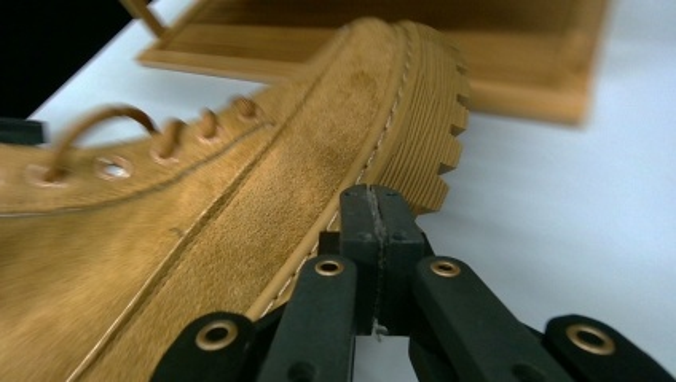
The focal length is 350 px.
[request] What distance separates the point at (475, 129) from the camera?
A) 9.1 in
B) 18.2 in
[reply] A)
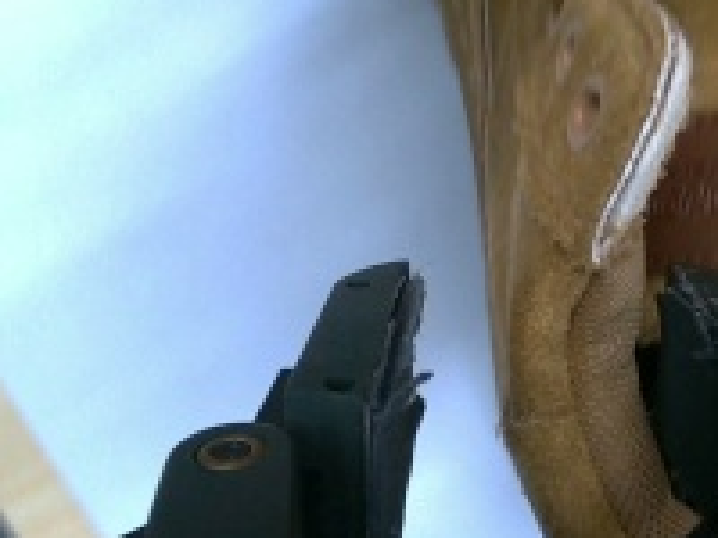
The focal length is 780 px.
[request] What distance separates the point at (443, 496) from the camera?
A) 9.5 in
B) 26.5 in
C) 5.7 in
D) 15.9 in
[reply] A)
